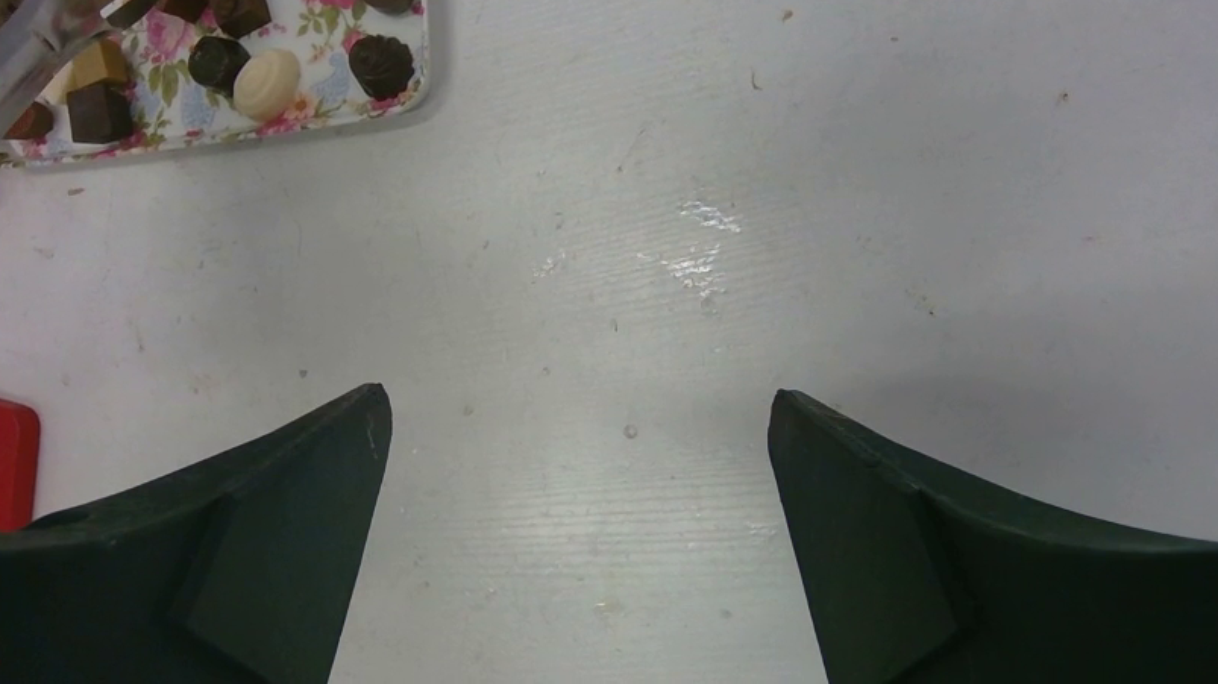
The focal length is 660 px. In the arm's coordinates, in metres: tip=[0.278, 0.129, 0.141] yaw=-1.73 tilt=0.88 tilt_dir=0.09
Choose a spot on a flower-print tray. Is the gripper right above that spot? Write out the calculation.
Flower-print tray: pixel (320, 17)
Going straight down, the gripper lands at: (675, 353)
Error right in the picture ≈ -0.175 m
Error up in the picture ≈ 0.163 m
Picture right, in the arm's axes = (cos(yaw), sin(yaw)) = (cos(-1.73), sin(-1.73)) = (-0.159, -0.987)
Picture up, in the arm's axes = (-sin(yaw), cos(yaw)) = (0.987, -0.159)
Move = error right * picture right + error up * picture up = -0.175 * (-0.159, -0.987) + 0.163 * (0.987, -0.159) = (0.189, 0.147) m
Target = tip + move = (0.278, 0.129) + (0.189, 0.147) = (0.467, 0.276) m
Length of the move = sqrt(0.189^2 + 0.147^2) = 0.239 m
Lined up (within 0.02 m)? 0.239 >= 0.02, so no
